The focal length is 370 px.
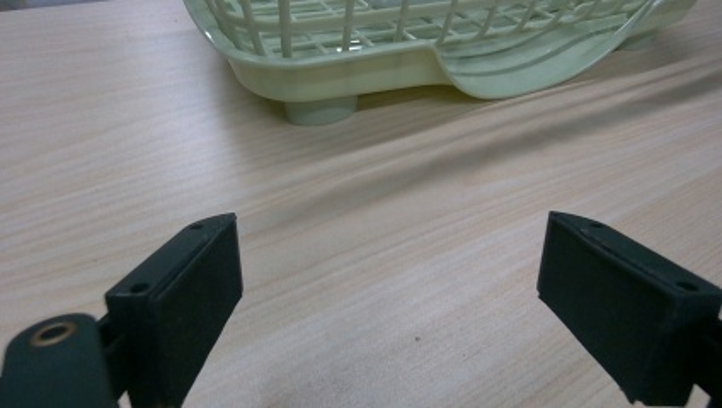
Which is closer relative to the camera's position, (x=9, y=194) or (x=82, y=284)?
(x=82, y=284)

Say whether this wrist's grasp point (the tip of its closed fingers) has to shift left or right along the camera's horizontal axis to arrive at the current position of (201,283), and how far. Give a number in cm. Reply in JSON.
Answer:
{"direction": "left", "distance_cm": 4.3}

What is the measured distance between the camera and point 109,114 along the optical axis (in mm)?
223

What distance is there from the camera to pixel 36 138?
8.10 inches

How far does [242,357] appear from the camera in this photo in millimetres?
128

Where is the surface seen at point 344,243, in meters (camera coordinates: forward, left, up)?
(0.163, 0.007, -0.017)

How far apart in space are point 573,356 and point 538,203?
7.8cm

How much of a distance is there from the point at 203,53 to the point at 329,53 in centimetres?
15.6

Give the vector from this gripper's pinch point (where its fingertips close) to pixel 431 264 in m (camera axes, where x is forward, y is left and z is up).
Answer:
(0.044, -0.020, -0.018)

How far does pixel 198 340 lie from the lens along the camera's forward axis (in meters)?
0.076

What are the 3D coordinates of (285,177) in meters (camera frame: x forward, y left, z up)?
(0.191, 0.039, 0.014)

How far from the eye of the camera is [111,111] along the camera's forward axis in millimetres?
226

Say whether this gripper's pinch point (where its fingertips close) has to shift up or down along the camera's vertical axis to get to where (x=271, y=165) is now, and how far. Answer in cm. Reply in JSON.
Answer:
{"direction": "up", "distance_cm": 2.8}

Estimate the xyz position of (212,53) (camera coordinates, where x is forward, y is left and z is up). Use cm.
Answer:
(28.5, 11.5, 11.7)

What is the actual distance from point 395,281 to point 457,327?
2.9 centimetres

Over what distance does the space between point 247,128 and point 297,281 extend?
0.111 m

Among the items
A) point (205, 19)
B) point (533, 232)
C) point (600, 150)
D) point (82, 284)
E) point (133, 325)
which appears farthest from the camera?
point (600, 150)

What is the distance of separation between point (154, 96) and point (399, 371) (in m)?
0.227

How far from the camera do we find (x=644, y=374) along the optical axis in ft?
0.221

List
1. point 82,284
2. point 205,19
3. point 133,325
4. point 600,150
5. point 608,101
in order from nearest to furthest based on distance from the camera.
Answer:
point 133,325 → point 82,284 → point 205,19 → point 600,150 → point 608,101

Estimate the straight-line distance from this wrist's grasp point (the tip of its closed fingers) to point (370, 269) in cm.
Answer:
4.6

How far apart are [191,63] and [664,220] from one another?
0.311m

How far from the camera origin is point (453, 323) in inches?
5.49

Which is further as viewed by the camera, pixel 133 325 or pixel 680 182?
pixel 680 182

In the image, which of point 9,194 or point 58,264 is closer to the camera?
point 58,264

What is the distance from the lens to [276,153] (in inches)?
8.05

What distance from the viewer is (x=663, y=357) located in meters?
0.065
